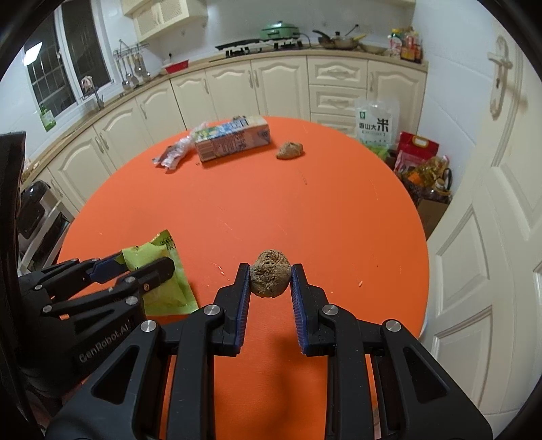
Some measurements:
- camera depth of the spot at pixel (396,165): 39.4 inches
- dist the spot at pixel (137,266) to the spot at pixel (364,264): 7.1 inches
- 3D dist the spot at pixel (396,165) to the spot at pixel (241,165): 42.3 inches
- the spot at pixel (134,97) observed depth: 44.8 inches
